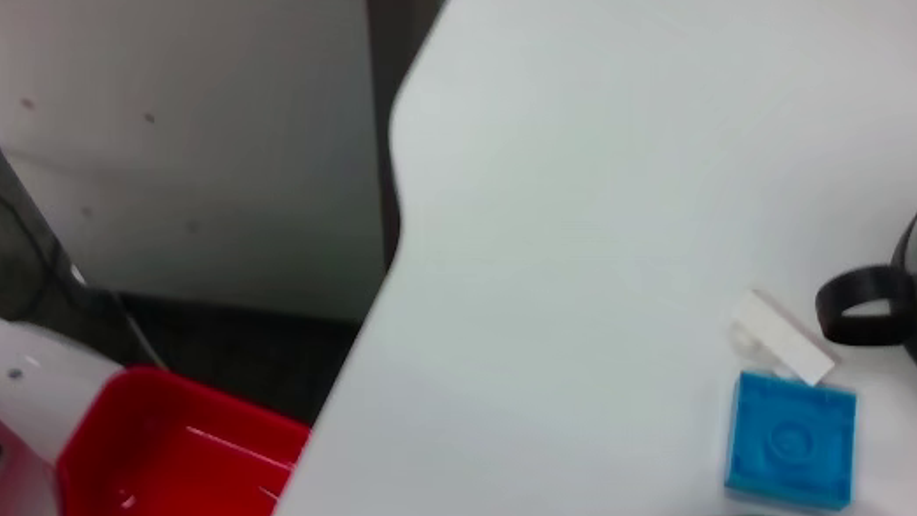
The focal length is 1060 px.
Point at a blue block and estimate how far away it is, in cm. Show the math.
Location: (791, 427)
Endpoints: (734, 432), (853, 451)
Size in pixels = sqrt((853 - 734)^2 + (451 - 432)^2) = 121 px
Actual size ≈ 3.3 cm
Distance = focal length * actual size / size in pixels = 1060 * 3.3 / 121 = 28.9 cm
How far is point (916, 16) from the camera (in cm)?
38.3
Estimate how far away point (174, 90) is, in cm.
81.1
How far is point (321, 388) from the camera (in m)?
1.16
